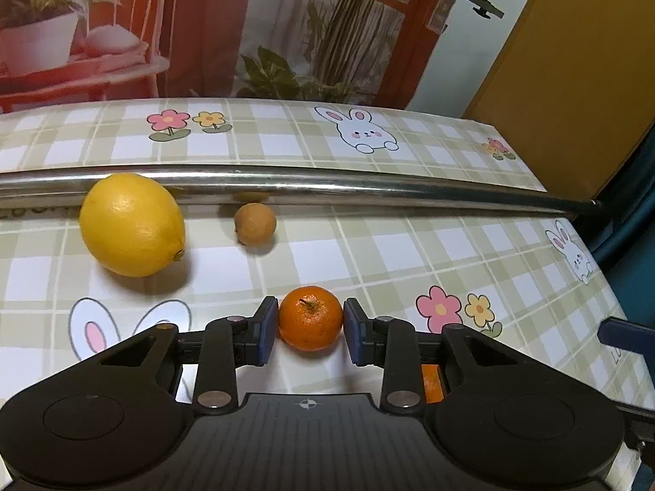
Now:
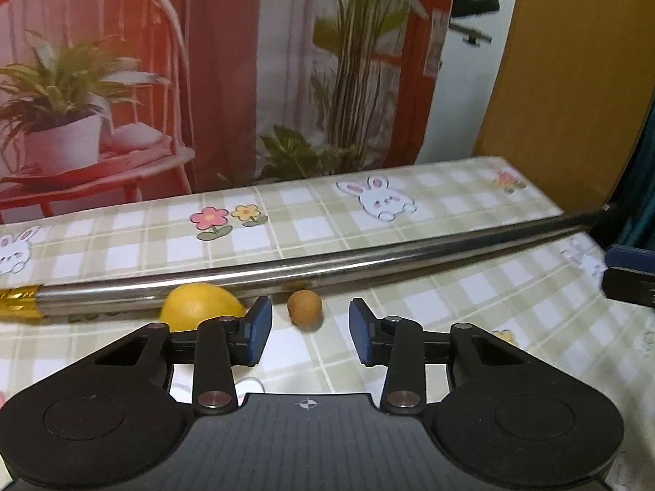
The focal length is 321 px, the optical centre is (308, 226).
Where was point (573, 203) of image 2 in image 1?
[560, 190]
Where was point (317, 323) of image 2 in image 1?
[268, 245]
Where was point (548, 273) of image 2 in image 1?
[531, 248]
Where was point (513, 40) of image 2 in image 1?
[529, 13]
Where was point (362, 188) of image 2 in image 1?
[342, 117]
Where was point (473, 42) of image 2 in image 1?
[483, 13]
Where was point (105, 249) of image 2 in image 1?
[50, 143]
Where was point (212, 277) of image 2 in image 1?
[154, 174]
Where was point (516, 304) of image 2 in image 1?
[496, 271]
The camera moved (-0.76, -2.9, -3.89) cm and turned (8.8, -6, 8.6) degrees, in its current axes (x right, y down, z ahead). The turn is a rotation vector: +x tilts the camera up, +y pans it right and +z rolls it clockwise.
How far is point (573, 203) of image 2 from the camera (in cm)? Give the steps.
Match in image 1: (560, 190)
Lens distortion: too large to triangulate
Estimated depth ≈ 45.3 cm
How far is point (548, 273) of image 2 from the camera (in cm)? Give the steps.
Match in image 1: (531, 248)
Lens distortion: too large to triangulate
Estimated depth ≈ 29.4 cm
